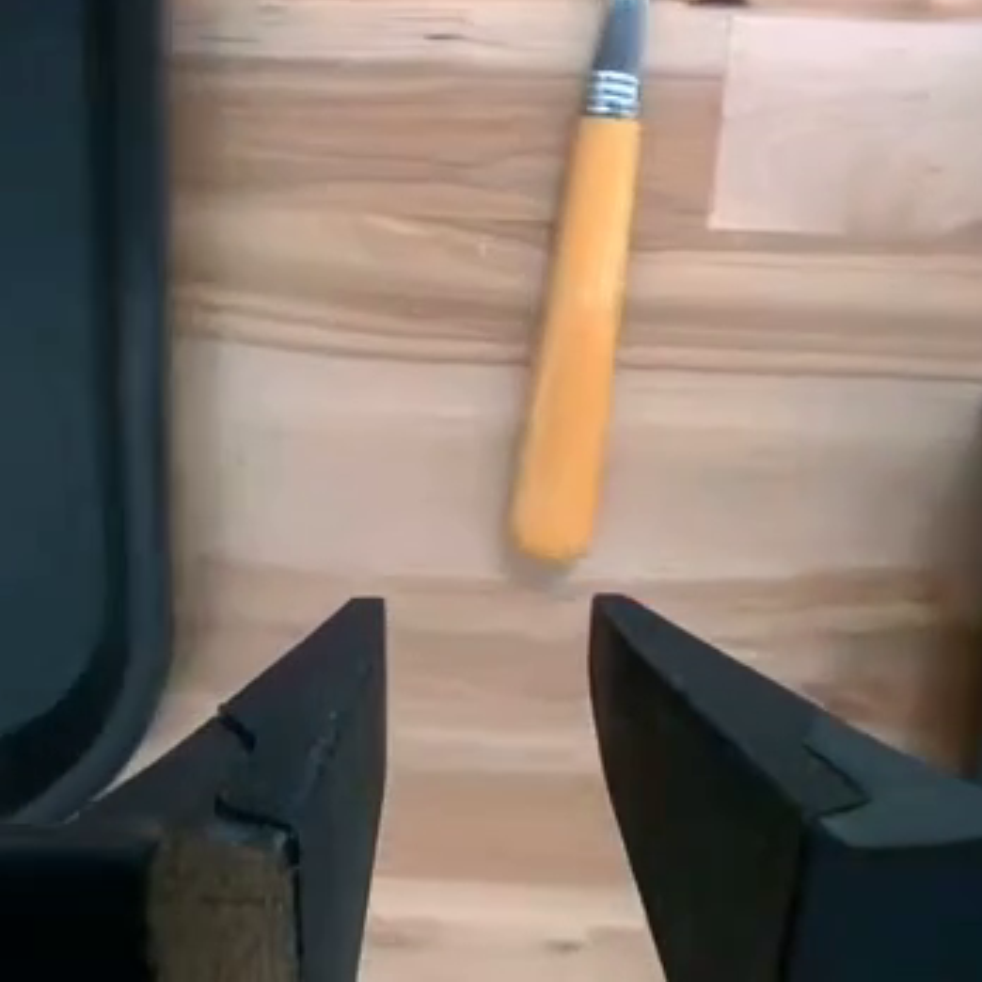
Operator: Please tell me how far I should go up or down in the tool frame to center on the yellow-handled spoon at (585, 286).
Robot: The gripper should go 2.4 centimeters up.
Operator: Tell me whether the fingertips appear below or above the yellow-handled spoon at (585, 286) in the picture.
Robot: The fingertips appear below the yellow-handled spoon at (585, 286) in the picture.
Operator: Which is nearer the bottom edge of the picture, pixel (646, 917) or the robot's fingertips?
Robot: Pixel (646, 917) is nearer the bottom of the picture than the robot's fingertips.
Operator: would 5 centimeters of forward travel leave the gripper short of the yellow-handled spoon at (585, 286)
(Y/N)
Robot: Y
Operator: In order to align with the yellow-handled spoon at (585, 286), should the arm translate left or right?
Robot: I'm going with right.
